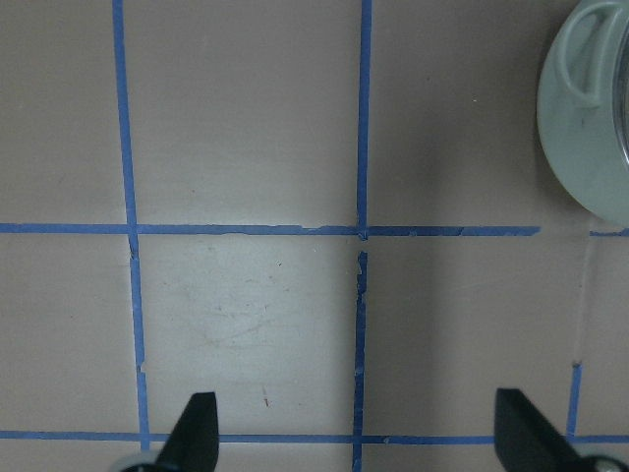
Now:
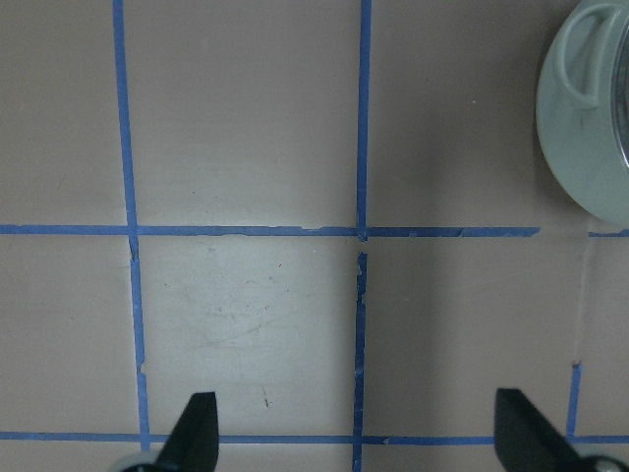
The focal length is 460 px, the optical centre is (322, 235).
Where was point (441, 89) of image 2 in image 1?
[442, 88]
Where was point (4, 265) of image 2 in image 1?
[3, 263]
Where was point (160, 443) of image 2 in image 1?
[160, 443]
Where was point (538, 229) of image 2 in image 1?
[538, 228]
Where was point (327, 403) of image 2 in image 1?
[327, 403]
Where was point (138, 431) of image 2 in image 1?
[137, 430]
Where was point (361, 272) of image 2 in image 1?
[361, 272]
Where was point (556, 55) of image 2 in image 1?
[558, 54]
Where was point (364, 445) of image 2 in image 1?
[364, 445]
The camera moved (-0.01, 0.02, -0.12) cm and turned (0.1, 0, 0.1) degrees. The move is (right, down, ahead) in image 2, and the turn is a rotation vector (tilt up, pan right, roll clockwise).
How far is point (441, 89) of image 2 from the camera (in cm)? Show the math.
In image 1: (442, 88)
Lens distortion: small
Without the rotation = (442, 88) rotated by (-0.1, 0, -0.1) degrees = (442, 89)
Disparity in x = 442 − 441 = 1 px, too small to triangulate
Depth by eye ≈ 43.9 cm
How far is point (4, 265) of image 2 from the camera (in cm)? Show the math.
In image 1: (3, 263)
Lens distortion: small
Without the rotation = (3, 263) rotated by (-0.1, 0, -0.1) degrees = (3, 264)
Disparity in x = 3 − 4 = -1 px, too small to triangulate
Depth by eye ≈ 47.1 cm
